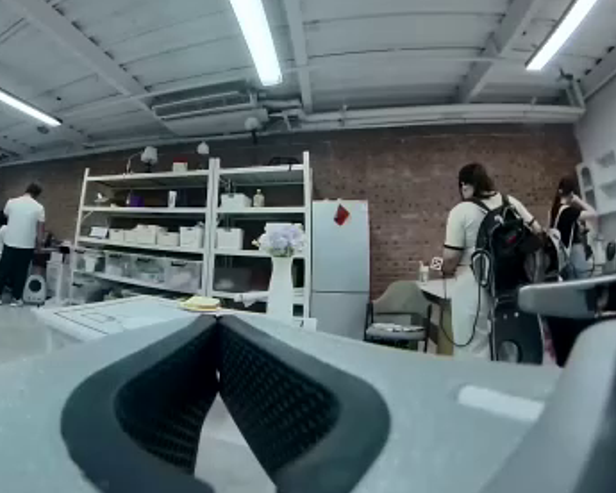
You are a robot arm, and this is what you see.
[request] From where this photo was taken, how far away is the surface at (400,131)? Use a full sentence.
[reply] The estimated depth of the surface at (400,131) from the camera is 327 cm.
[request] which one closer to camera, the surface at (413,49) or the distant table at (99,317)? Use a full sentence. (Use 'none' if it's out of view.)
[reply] Measured from the camera, the closer of the surface at (413,49) and the distant table at (99,317) is the distant table at (99,317).
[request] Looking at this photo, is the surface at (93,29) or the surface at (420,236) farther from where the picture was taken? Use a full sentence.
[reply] Ranking the surface at (93,29) and the surface at (420,236) by depth, the farther comes out as the surface at (420,236).
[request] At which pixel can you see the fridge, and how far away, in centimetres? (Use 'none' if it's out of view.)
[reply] (341,263), 262 cm
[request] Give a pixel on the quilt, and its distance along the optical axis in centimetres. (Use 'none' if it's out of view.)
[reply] none
